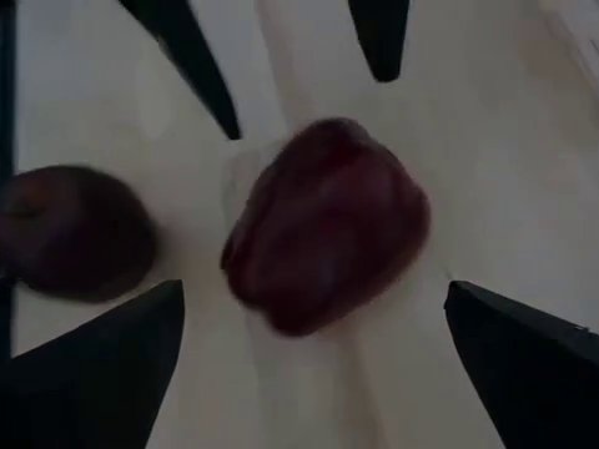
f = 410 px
**Which of the point at (232, 338) and the point at (518, 392) is the camera farther from?**
The point at (232, 338)

**What's the depth to the point at (428, 296)? Roughly is fine.**
About 18 cm

**Does the point at (54, 207) sit beyond the 10 cm mark from the camera?**
Yes

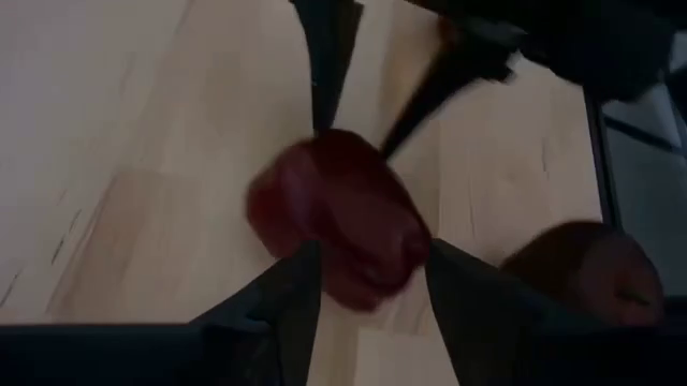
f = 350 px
**Which of the point at (651, 269) and the point at (388, 29) is the camera farther from?**
The point at (388, 29)

**What's the depth to the point at (200, 73)? Roughly is fine.**
About 21 cm

**Does the point at (147, 308) sit beyond the 10 cm mark from the camera?**
Yes

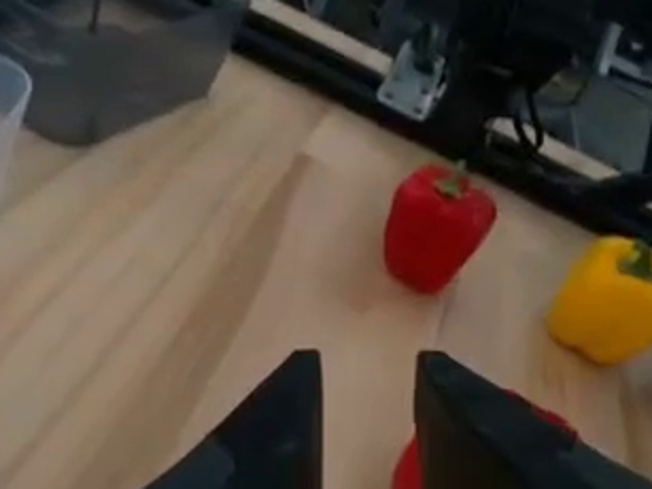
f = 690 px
**Which of the point at (619, 71) and the point at (406, 332) is the camera farther from?**
The point at (619, 71)

**What's the depth to the point at (213, 132)? Roughly is fine.**
About 52 cm

**Does the point at (376, 35) sit beyond the 100 cm mark from the camera?**
Yes

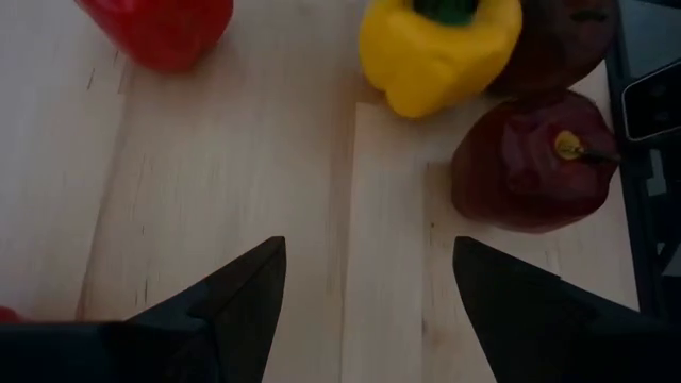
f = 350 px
**Which of the point at (59, 92) and the point at (250, 270) is the camera farther from?**
The point at (59, 92)

**What's the depth to the point at (266, 263)? Roughly is fine.**
About 8 cm

**Does the point at (105, 223) sit beyond the 10 cm mark from the camera?**
Yes

